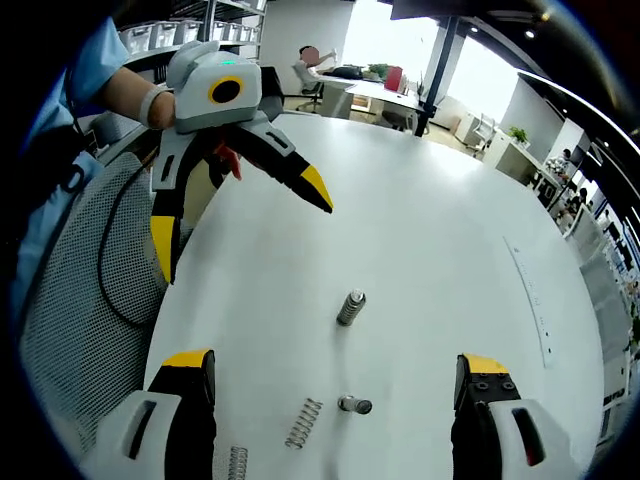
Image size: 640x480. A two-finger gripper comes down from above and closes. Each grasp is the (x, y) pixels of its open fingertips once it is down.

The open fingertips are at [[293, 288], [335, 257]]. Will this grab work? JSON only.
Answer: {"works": false, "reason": "misses"}

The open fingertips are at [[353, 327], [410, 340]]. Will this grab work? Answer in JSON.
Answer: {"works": false, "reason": "finger_hits_object"}

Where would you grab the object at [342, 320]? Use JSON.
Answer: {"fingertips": [[324, 312], [374, 308]]}

